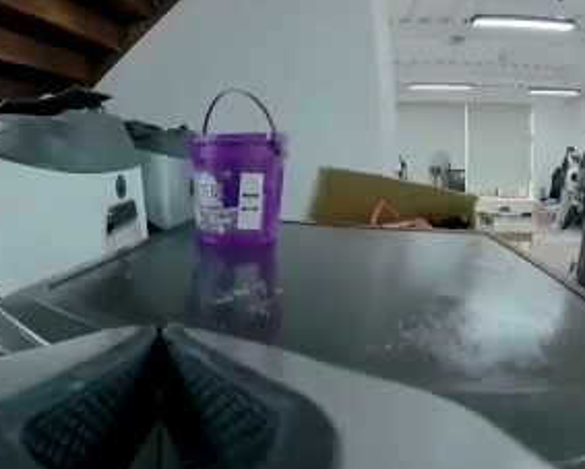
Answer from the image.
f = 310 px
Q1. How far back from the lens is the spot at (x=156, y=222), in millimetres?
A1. 1097 millimetres

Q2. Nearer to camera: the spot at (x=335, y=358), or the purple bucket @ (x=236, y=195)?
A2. the spot at (x=335, y=358)

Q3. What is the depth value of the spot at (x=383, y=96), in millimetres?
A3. 1453 millimetres

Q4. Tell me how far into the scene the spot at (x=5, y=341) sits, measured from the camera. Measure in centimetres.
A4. 19.5 centimetres

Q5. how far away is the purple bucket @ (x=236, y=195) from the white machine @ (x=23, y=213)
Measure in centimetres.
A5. 35.1 centimetres

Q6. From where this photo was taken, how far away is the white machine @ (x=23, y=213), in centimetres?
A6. 37.1 centimetres

